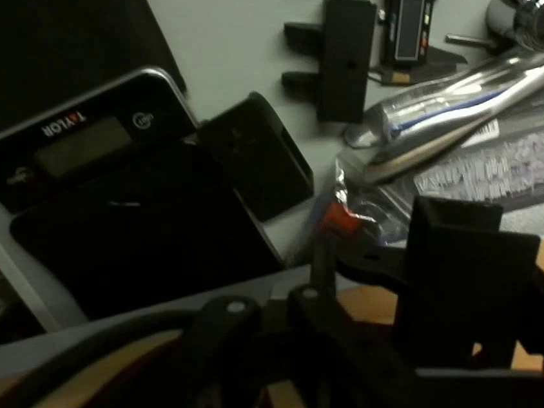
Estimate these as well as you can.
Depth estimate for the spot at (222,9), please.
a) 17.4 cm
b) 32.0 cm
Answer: b
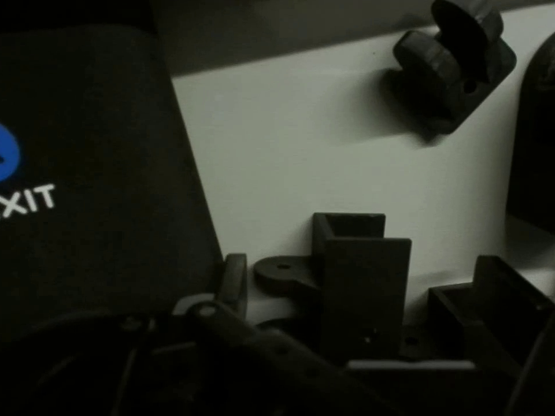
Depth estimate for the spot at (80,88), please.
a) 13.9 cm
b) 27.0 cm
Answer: a
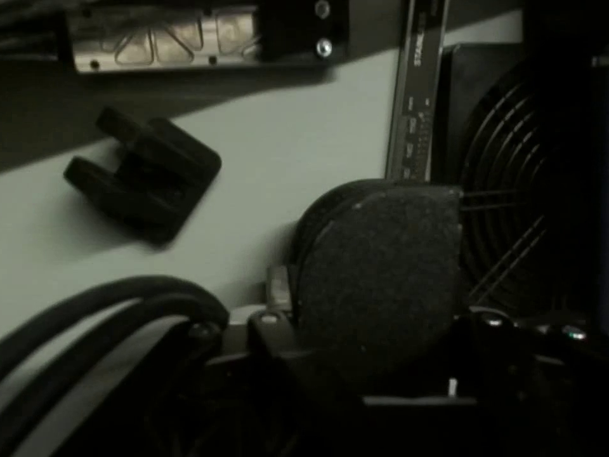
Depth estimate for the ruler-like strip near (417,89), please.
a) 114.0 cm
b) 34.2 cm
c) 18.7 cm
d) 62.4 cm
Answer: c
